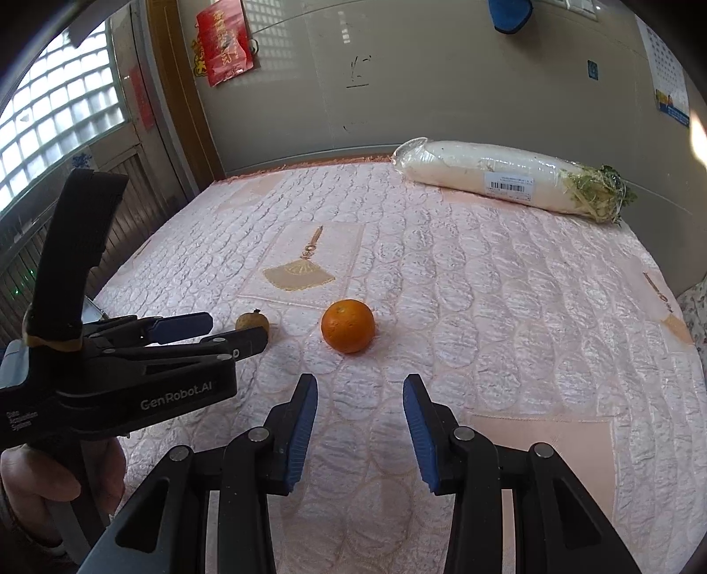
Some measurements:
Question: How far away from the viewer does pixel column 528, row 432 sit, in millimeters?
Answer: 118

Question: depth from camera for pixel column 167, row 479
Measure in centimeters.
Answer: 5.1

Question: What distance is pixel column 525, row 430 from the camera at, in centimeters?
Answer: 11.9

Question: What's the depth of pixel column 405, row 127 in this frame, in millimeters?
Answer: 511

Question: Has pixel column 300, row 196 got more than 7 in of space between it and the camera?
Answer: Yes.

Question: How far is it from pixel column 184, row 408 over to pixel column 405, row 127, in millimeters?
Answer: 653

